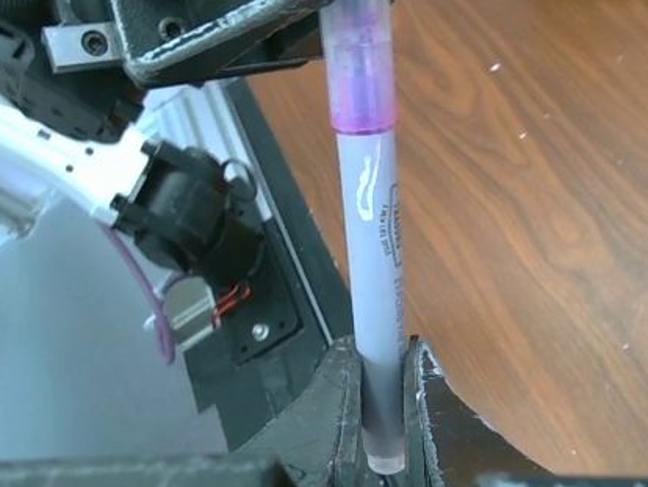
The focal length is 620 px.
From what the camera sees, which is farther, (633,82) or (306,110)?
(306,110)

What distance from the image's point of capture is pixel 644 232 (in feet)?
1.38

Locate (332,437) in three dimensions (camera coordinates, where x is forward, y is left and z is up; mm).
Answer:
(85, -1, -27)

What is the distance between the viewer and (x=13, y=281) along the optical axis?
2.514 ft

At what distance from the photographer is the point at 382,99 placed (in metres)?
0.11

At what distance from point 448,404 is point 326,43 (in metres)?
0.07

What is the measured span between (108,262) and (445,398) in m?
0.65

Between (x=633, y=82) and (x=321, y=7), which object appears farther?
(x=633, y=82)

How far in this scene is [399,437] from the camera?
13.4 centimetres

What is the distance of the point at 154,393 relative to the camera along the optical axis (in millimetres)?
571

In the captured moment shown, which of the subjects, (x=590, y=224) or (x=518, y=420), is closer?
(x=518, y=420)

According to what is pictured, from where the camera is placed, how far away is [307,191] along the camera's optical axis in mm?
607

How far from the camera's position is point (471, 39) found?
1.946 feet

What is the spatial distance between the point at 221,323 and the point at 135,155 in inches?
6.79

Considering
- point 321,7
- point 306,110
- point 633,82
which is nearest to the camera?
point 321,7

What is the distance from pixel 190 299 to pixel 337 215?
16.5 cm

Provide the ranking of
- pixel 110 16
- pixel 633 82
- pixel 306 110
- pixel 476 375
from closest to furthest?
pixel 110 16 < pixel 476 375 < pixel 633 82 < pixel 306 110

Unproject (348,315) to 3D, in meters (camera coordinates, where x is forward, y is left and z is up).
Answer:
(0.515, -0.021, -0.060)

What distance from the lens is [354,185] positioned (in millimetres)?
119

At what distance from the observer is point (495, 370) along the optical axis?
0.43 metres

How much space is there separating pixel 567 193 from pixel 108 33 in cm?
39.1

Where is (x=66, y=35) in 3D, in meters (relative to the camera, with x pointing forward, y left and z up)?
(0.156, 0.061, 0.049)

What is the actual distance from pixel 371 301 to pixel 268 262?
45.1 centimetres
